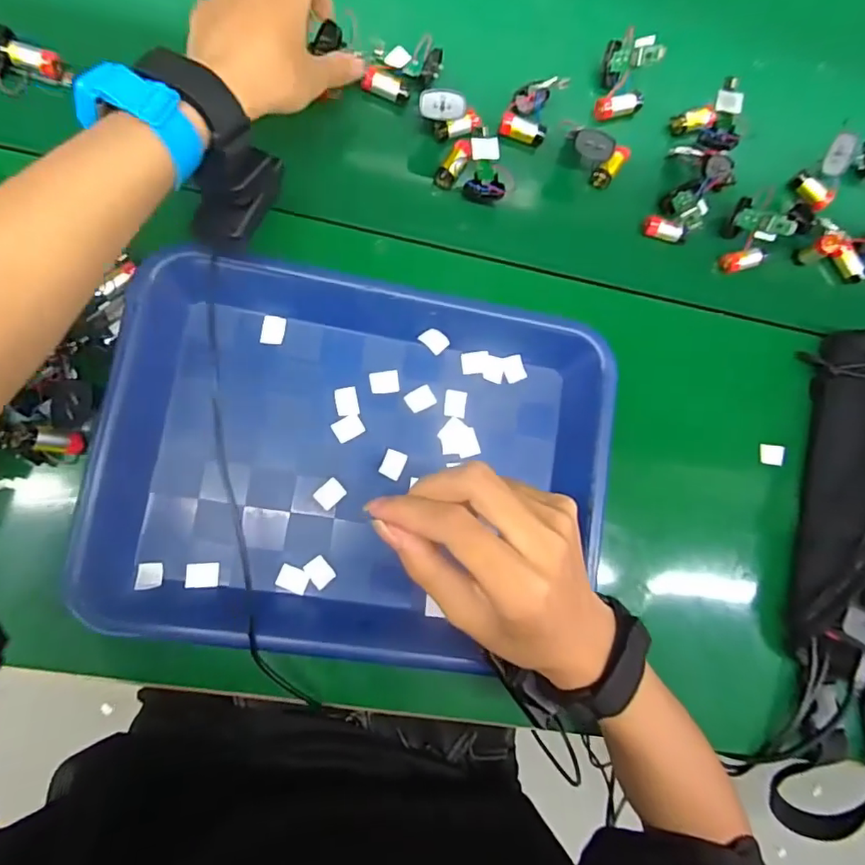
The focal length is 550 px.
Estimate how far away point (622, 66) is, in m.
0.426
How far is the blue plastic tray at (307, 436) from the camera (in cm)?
39.0
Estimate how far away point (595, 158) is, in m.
0.422
